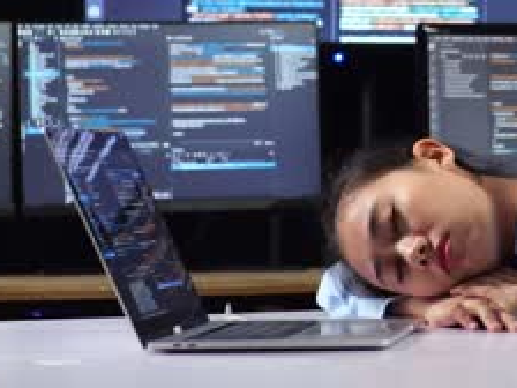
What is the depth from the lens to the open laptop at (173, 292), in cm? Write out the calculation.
Edge pixels: (48, 127), (387, 348)
True size parallel to the image plane ≈ 39.2 cm
Size in pixels = √((387 − 48)² + (348 − 127)²) = 405 px
Focal length ≈ 1730 px
Distance from the camera = focal length × true size / size in pixels = 1730 × 39.2 / 405 = 167.4 cm
